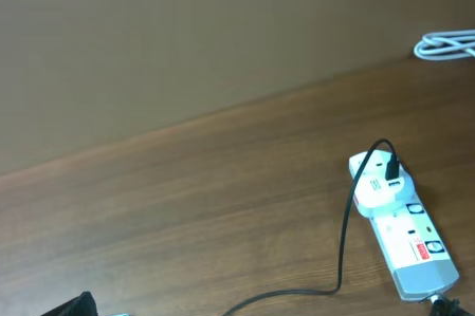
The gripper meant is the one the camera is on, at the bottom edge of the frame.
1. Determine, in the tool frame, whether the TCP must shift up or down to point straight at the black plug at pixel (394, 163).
down
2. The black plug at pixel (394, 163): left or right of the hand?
right
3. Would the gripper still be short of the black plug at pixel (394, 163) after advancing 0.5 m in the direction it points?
no
